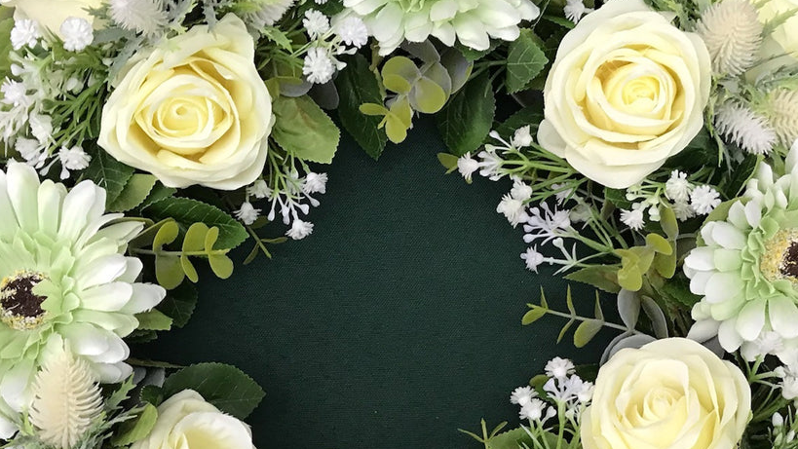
Q1. What distance is the green leaf located at (217, 388) from the camera at (centimetres)? Number only.
A1. 47.7

